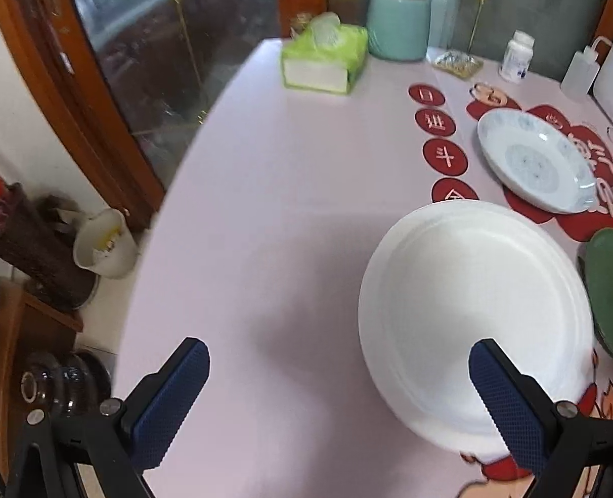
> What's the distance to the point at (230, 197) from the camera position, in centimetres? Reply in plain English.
The point at (230, 197) lies at roughly 31.5 centimetres from the camera.
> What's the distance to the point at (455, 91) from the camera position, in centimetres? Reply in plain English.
The point at (455, 91) lies at roughly 40.1 centimetres from the camera.
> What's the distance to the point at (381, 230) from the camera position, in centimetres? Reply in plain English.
The point at (381, 230) lies at roughly 28.5 centimetres from the camera.
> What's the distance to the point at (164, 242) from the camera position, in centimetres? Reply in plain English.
The point at (164, 242) lies at roughly 29.4 centimetres from the camera.
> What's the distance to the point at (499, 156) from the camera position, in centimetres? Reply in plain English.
The point at (499, 156) lies at roughly 31.8 centimetres from the camera.
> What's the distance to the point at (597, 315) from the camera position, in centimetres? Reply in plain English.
The point at (597, 315) lies at roughly 20.2 centimetres from the camera.
